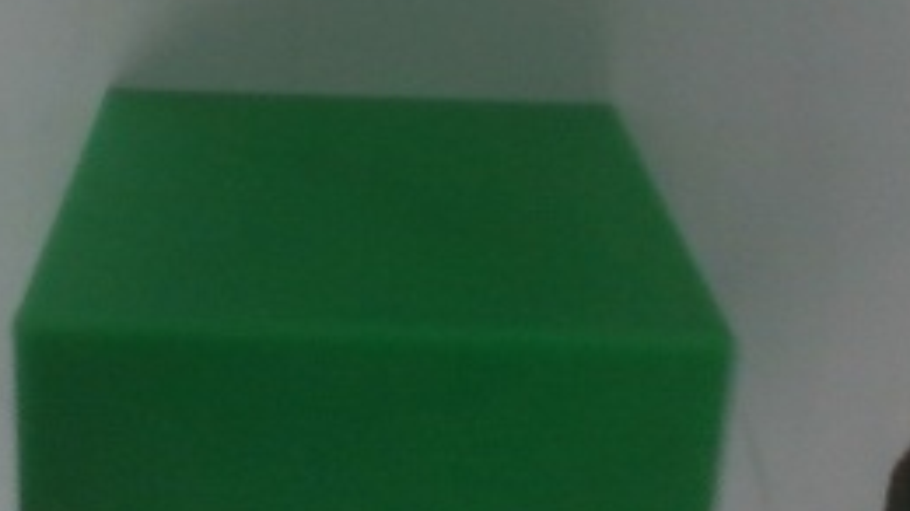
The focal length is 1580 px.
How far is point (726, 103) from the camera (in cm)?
15.6
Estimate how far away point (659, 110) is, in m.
0.156
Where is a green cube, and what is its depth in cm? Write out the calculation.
Pixel: (369, 446)
Edges: (19, 420), (722, 420)
Size in the image = 722 - 19 = 703 px
Actual size: about 5.3 cm
Distance = focal length * actual size / size in the image = 1580 * 5.3 / 703 = 11.9 cm
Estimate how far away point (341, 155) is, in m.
0.142
